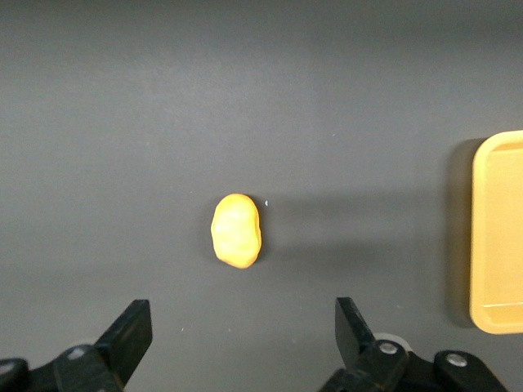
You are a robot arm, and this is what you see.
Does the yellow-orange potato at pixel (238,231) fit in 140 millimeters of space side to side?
yep
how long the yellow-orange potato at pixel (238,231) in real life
91 millimeters
